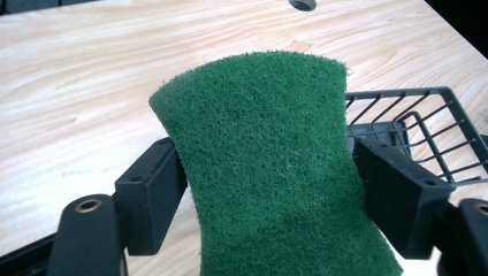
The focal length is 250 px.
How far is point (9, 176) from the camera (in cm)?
23.7
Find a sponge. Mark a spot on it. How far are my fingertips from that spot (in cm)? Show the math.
Where the fingertips would meet: at (265, 154), depth ~ 11.4 cm
Sponge: at (250, 112), depth ~ 7.7 cm
Ahead = object depth - fingertip depth = 7.7 - 11.4 = -3.7 cm
Right of the fingertips ~ -0.8 cm
Down from the fingertips ~ -1.6 cm
Total distance = sqrt(ahead**2 + right**2 + down**2) = sqrt((-3.7)**2 + (-0.8)**2 + (-1.6)**2) = 4.1 cm
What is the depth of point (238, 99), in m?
0.077
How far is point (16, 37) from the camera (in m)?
0.304
